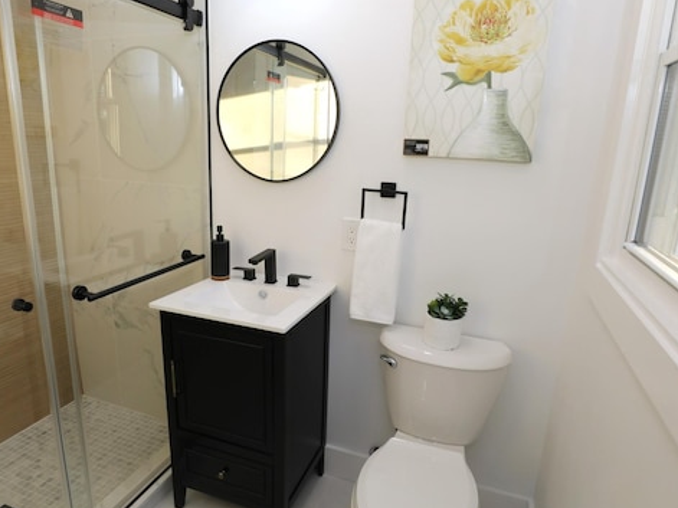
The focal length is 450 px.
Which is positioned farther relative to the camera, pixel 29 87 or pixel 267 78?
pixel 267 78

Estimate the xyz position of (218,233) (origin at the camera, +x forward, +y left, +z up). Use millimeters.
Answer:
(1854, 508, 83)

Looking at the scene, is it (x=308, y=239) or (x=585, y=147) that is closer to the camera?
(x=585, y=147)

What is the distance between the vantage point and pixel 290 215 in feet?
6.07

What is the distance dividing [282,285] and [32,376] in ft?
3.64

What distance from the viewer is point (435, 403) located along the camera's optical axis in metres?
1.56

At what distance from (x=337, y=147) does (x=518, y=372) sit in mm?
1088

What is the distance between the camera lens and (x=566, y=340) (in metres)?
1.58

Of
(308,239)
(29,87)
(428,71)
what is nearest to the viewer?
(29,87)

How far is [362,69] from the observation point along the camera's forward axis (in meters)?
1.65

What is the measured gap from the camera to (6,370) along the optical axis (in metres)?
1.83

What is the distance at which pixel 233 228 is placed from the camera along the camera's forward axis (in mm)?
1955

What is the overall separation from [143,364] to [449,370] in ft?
4.53

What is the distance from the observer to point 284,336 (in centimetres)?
146

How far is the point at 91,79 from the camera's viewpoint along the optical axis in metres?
1.59

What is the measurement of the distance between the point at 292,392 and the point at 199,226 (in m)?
0.87

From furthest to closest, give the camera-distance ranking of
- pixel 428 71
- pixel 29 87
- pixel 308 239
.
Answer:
pixel 308 239 > pixel 428 71 > pixel 29 87

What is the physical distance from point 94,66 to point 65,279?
0.77m

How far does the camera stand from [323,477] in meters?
2.03

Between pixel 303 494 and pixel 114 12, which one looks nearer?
pixel 114 12

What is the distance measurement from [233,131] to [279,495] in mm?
1423

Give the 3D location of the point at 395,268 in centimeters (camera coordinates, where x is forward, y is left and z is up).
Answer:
(165, -20, -5)

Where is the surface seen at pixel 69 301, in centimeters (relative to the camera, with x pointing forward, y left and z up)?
(152, 94, -17)
